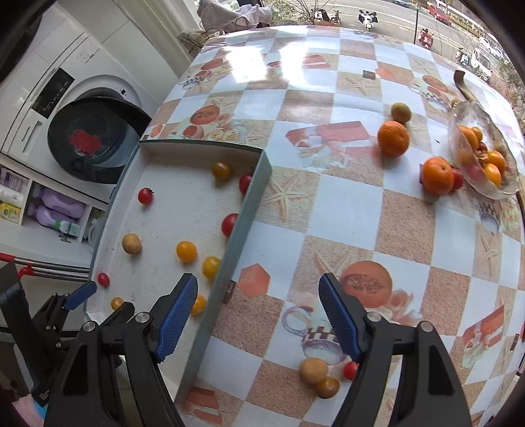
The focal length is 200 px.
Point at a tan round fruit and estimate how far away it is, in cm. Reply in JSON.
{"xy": [132, 243], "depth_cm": 21.4}
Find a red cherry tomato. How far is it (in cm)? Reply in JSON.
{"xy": [350, 368], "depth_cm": 12.8}
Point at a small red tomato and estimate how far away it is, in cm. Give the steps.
Position in the image: (225, 227)
Edge pixels: (223, 234), (232, 213)
Apparent size = sqrt((232 - 223)**2 + (234 - 213)**2) = 23 px
Actual size ~ 2.2 cm
Distance from the camera = focal length * actual size / apparent size = 200 * 2.2 / 23 = 19.1 cm
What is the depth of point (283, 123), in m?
0.221
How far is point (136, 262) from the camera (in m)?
0.230
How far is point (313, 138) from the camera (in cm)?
20.5
